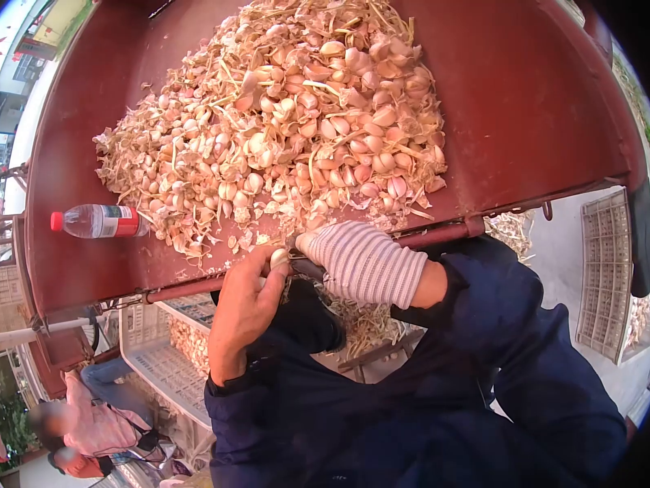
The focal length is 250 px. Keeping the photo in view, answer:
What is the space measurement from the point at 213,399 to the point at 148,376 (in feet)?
2.490

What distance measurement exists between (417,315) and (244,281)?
0.189 m

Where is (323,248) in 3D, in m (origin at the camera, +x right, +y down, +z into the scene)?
(-0.002, 0.004, 0.233)

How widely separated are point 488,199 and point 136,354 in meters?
1.159

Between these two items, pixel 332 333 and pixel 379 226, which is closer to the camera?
pixel 379 226

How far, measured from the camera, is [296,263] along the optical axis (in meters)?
0.276

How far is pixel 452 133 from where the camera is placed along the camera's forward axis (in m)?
0.273

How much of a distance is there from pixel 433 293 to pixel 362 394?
0.845ft

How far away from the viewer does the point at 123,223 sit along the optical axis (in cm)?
36.0

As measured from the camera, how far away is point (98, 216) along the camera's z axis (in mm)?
301

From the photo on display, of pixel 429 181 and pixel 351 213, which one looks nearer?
pixel 429 181

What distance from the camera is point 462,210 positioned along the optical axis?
290 millimetres

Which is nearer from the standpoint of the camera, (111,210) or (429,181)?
(429,181)

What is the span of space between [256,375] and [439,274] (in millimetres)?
227

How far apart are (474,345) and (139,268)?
1.996 feet

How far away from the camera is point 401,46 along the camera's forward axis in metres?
0.230

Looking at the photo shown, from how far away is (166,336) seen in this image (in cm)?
90.7

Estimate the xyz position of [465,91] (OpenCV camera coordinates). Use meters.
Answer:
(0.147, -0.154, 0.189)

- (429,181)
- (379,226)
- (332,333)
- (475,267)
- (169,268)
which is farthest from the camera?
(332,333)

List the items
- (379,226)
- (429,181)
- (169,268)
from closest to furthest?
1. (429,181)
2. (379,226)
3. (169,268)

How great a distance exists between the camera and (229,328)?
0.222m

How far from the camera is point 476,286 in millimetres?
207

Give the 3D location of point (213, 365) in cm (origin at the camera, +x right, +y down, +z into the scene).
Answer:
(-11.4, 12.8, 22.2)
